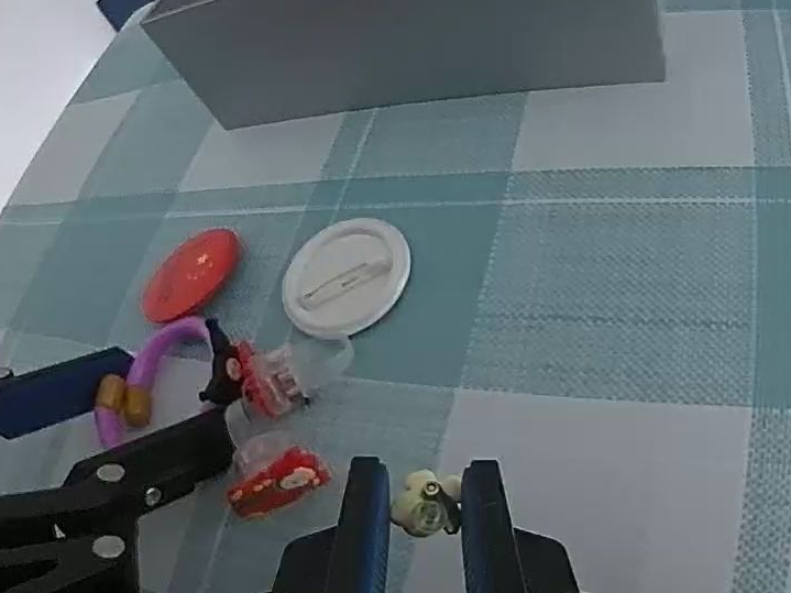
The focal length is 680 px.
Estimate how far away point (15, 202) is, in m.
0.323
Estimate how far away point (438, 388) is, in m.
0.177
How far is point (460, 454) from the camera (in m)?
0.165
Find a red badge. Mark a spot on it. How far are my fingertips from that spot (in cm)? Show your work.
Where the fingertips would meet: at (433, 490), depth ≈ 12.9 cm
Red badge: at (202, 262), depth ≈ 22.6 cm
Forward = object depth - fingertip depth = 22.6 - 12.9 = 9.7 cm
Right of the fingertips ≈ -7.9 cm
Down from the fingertips ≈ -5.1 cm
Total distance = √(forward² + right² + down²) = √(9.7² + (-7.9)² + (-5.1)²) = 13.5 cm
